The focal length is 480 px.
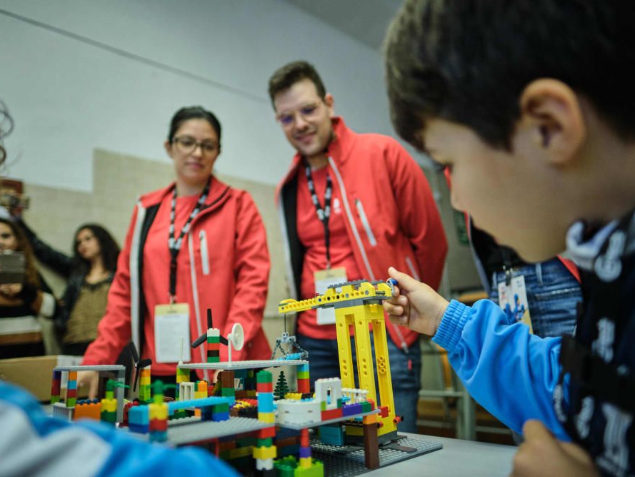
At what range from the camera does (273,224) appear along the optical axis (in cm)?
340

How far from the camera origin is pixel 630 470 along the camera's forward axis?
45cm

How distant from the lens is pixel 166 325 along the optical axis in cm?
148

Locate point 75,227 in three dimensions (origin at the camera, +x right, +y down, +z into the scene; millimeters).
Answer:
(-1313, -58, 2544)

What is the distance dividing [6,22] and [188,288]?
6.53ft

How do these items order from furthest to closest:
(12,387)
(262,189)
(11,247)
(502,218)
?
(262,189) > (11,247) > (502,218) > (12,387)

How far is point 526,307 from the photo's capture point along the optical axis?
4.18 feet

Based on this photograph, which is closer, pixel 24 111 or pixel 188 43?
pixel 24 111

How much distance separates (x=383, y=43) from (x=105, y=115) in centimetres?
257

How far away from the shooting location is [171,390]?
876 mm

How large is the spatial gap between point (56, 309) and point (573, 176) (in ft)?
8.27

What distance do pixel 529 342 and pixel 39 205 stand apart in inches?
97.2

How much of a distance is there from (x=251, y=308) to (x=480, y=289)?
2.95 meters

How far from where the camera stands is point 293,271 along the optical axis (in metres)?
1.73

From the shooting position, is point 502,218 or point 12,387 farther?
point 502,218

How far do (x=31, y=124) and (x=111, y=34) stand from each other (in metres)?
0.77

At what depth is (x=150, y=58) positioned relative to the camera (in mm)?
2961

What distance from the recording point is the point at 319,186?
5.75 feet

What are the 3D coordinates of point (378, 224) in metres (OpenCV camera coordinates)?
(0.20, -0.05, 1.57)

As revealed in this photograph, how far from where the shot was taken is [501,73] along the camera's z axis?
18.5 inches

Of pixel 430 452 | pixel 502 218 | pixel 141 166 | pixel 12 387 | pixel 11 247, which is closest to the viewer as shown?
pixel 12 387

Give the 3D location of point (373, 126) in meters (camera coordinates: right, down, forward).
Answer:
(0.46, -0.93, 3.98)

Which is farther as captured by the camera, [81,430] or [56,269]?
[56,269]
